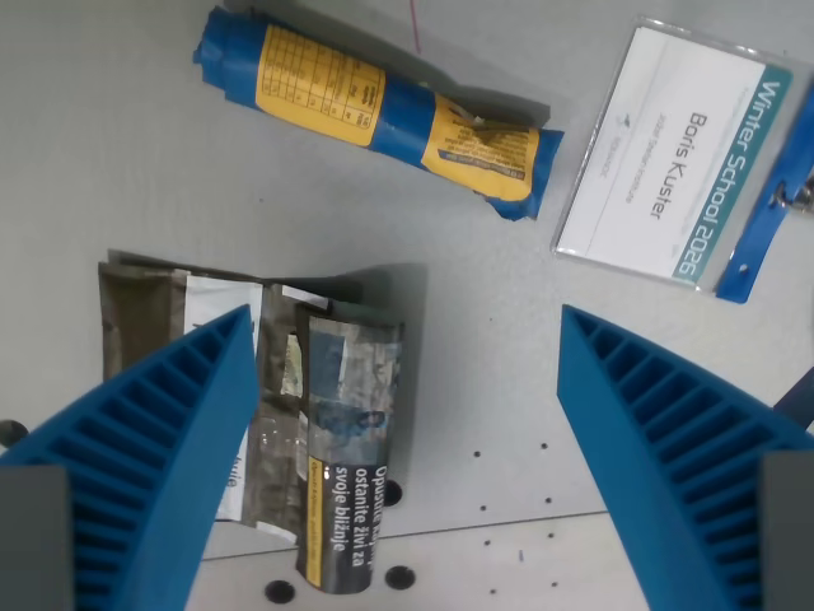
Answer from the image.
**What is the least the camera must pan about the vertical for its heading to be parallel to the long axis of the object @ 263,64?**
roughly 68°

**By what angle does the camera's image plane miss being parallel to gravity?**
roughly 66°

